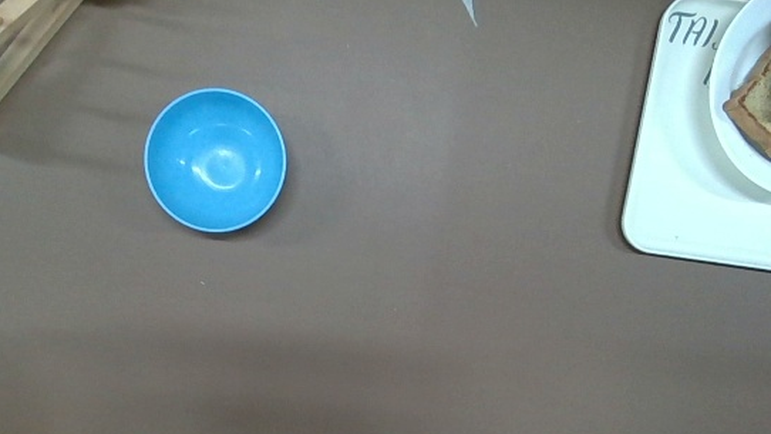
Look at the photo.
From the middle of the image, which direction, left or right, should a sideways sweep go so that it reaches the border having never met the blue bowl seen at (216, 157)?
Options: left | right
right
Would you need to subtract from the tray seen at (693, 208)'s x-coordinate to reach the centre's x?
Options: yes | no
yes
